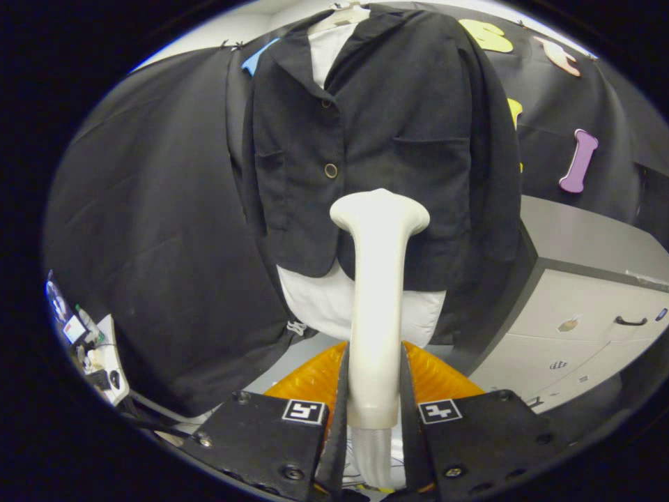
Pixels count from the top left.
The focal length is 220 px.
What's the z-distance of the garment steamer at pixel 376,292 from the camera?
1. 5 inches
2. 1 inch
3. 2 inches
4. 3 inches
1

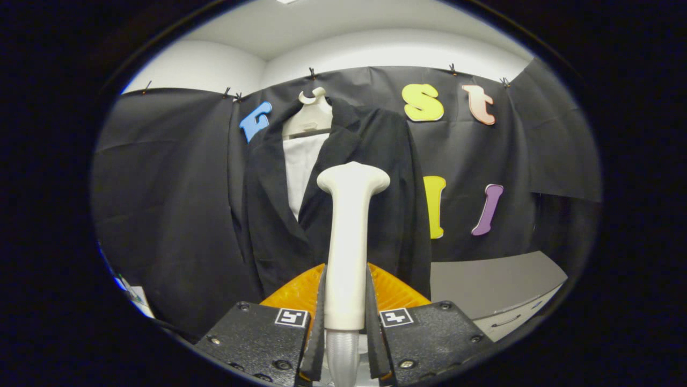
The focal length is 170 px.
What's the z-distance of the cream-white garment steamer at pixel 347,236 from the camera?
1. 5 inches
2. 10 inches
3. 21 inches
1

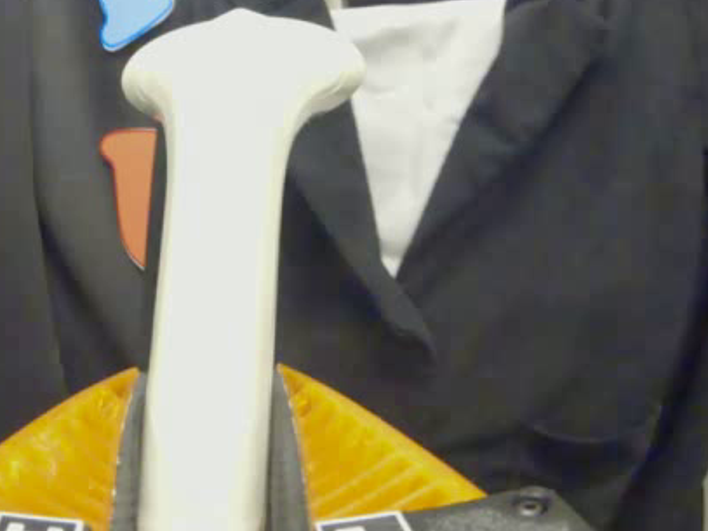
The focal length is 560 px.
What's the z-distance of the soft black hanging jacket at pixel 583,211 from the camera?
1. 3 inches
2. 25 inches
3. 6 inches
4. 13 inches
4

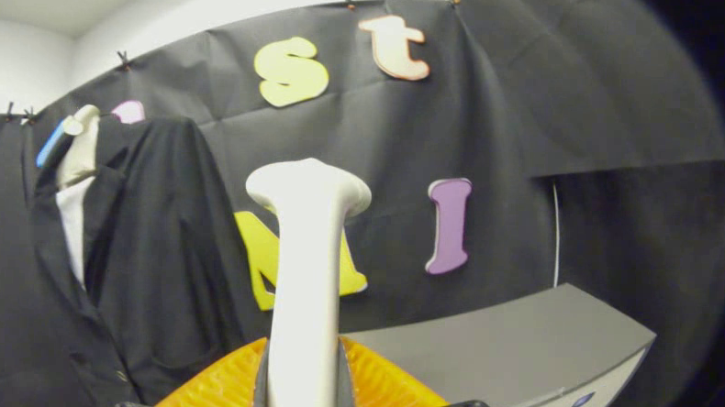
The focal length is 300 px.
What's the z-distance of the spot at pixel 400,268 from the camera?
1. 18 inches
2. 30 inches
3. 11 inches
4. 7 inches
2

